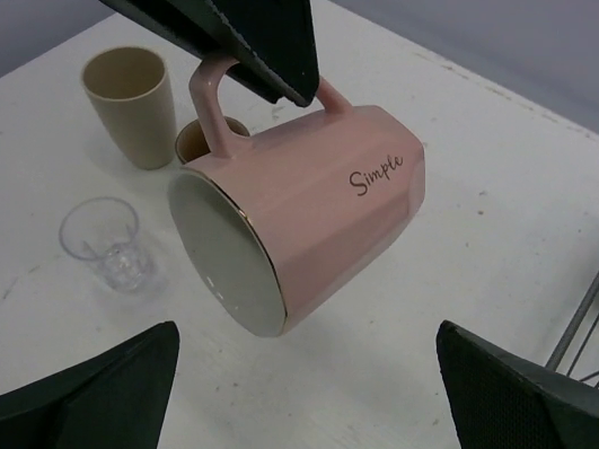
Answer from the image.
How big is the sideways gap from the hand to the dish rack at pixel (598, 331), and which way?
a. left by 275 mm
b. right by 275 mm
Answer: b. right by 275 mm
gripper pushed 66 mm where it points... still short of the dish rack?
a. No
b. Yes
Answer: b. Yes
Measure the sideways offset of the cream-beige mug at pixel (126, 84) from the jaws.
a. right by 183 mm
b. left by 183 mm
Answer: b. left by 183 mm
